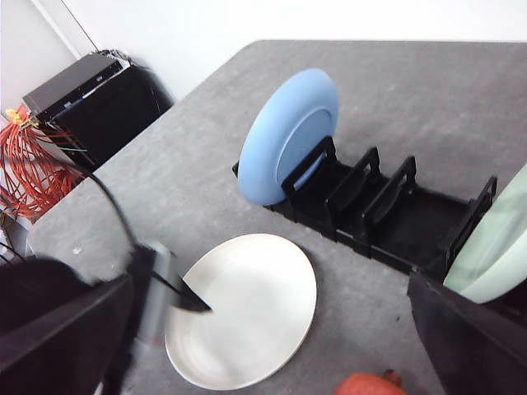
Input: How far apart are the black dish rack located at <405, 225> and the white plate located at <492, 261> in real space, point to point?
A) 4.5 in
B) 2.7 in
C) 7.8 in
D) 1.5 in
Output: C
